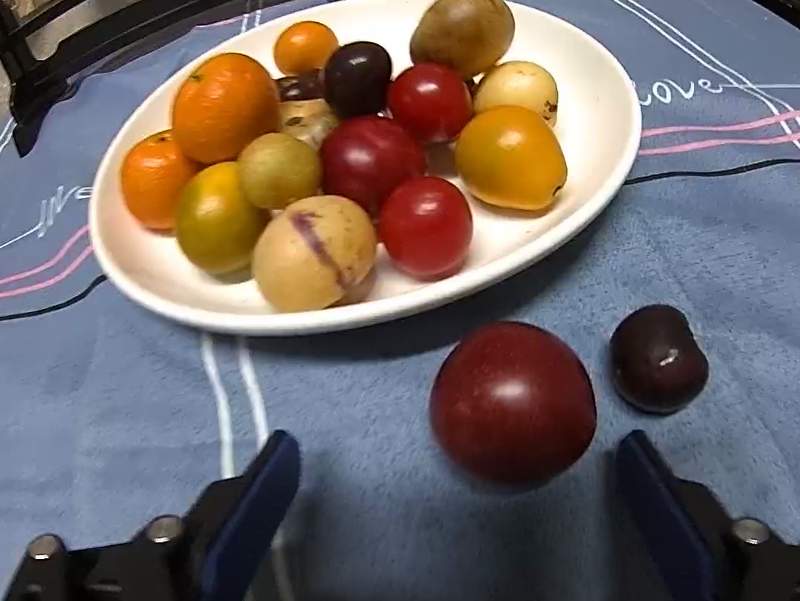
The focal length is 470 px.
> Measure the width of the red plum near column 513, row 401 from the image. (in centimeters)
approx. 4.2 centimeters
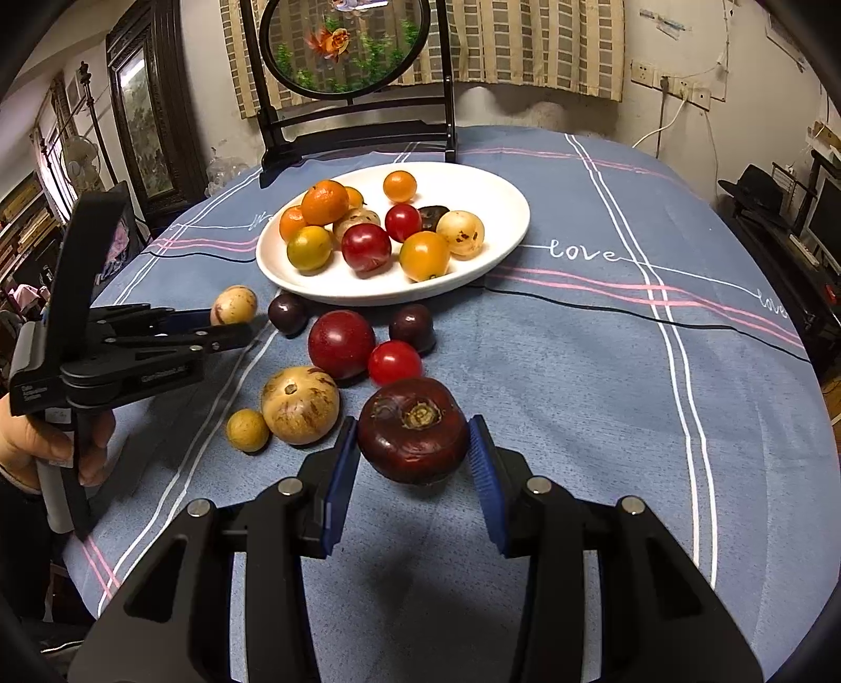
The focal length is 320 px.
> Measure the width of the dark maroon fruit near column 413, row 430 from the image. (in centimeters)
approx. 3.9 centimeters
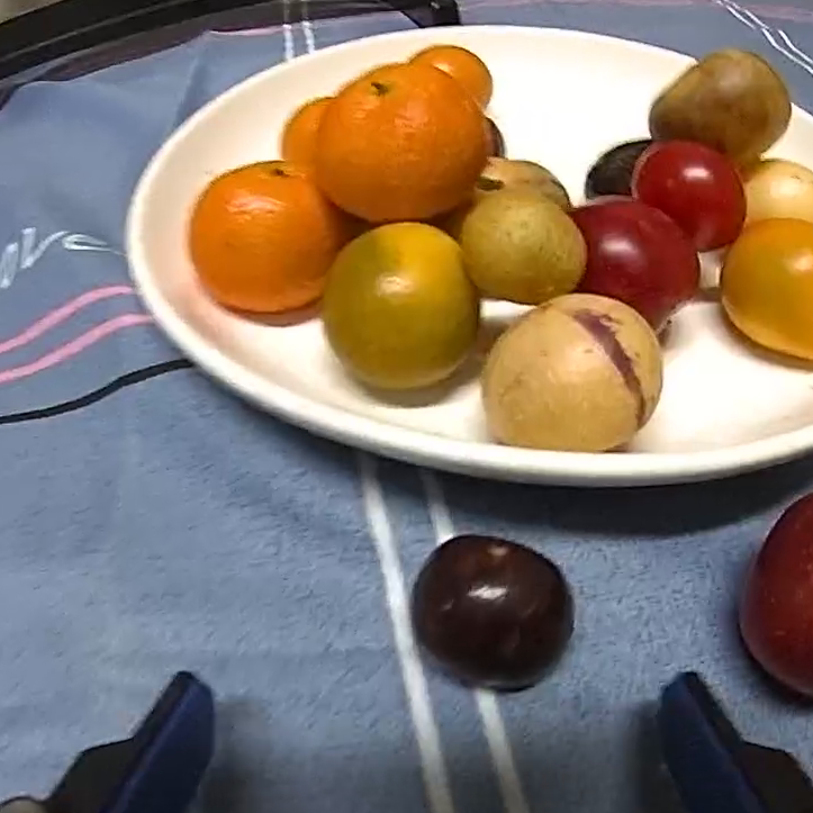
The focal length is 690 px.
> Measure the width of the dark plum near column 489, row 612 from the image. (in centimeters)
approx. 3.1 centimeters
